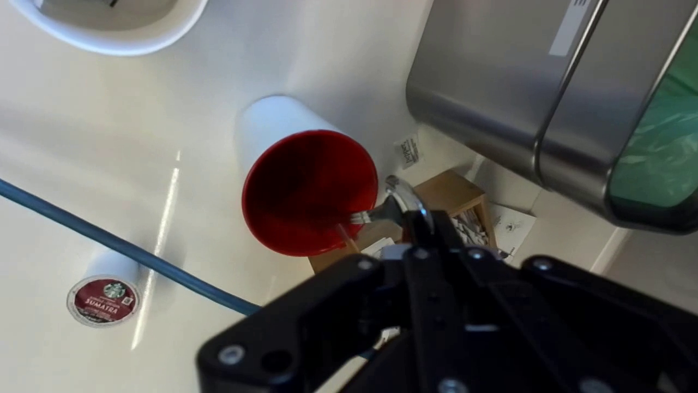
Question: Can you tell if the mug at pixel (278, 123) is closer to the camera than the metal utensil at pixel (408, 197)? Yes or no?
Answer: No.

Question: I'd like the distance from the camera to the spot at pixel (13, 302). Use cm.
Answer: Depth: 33.0cm.

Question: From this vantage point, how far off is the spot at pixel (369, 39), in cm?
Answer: The camera is 34.0cm from the spot at pixel (369, 39).

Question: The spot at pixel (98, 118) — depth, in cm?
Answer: That's 29.5cm.

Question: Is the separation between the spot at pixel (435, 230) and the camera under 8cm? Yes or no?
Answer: No.

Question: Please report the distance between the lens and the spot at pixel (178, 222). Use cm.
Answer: It's 34.9cm away.

